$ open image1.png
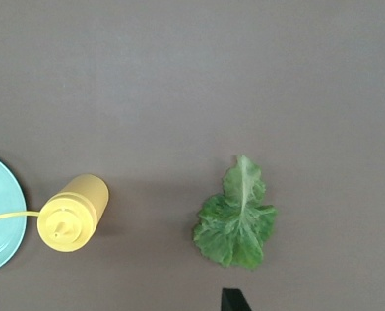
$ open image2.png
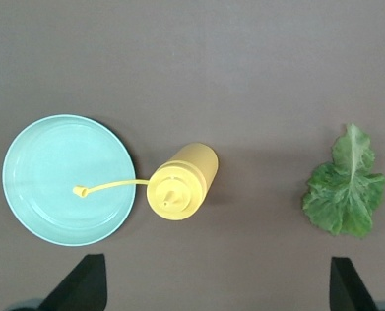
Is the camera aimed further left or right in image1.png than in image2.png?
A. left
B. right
B
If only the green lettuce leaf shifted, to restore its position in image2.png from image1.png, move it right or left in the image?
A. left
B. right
B
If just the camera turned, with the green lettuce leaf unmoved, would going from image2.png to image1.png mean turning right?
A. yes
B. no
A
